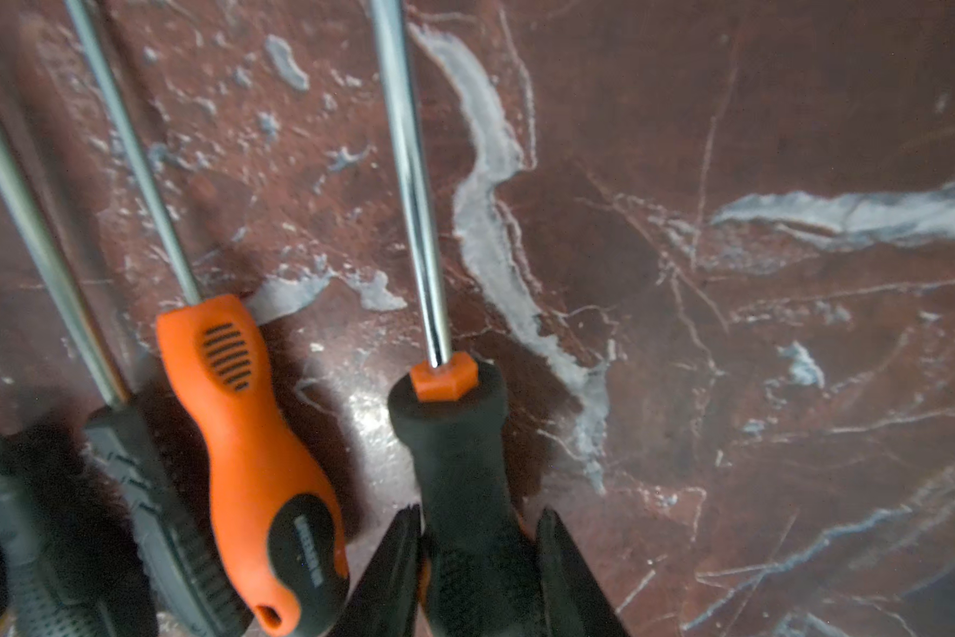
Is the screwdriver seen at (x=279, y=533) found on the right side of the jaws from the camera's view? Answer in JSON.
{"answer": false}

